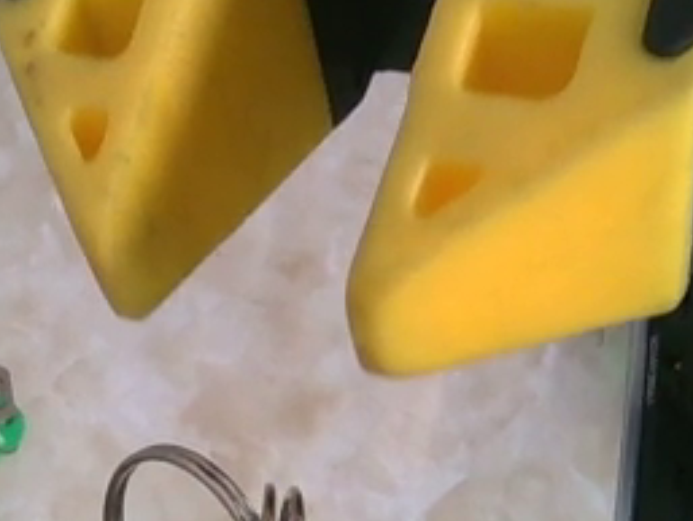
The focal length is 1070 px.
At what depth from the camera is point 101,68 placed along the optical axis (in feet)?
0.368

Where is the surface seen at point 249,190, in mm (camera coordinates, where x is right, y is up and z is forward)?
(-13, 9, 138)

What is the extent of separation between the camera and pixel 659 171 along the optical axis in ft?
0.321

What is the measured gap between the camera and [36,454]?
0.370m

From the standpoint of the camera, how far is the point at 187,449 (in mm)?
397

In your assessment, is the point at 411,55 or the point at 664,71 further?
the point at 411,55

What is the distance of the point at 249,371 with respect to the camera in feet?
1.411

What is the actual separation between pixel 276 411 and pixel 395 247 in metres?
0.337

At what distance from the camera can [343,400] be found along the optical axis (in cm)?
44.4

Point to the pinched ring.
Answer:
[276, 516]

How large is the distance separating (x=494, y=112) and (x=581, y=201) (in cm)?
1.1

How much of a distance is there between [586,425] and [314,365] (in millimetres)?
139

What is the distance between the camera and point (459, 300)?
0.325 ft

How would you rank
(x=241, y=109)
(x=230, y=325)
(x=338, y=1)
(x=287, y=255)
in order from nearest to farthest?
(x=241, y=109)
(x=338, y=1)
(x=230, y=325)
(x=287, y=255)

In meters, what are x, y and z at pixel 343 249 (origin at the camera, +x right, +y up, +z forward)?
(-0.002, 0.005, 0.488)

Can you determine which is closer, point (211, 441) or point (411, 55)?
point (411, 55)

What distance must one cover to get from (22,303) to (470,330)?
0.324m

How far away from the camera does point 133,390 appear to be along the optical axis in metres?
0.401
